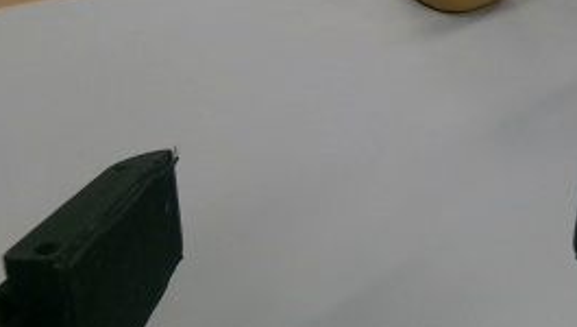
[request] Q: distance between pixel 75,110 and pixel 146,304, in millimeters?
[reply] 214
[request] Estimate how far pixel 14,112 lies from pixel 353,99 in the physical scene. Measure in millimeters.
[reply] 186
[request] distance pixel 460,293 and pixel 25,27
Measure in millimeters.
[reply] 323
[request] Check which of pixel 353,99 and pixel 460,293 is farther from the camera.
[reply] pixel 353,99
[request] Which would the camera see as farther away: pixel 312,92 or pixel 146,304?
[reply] pixel 312,92
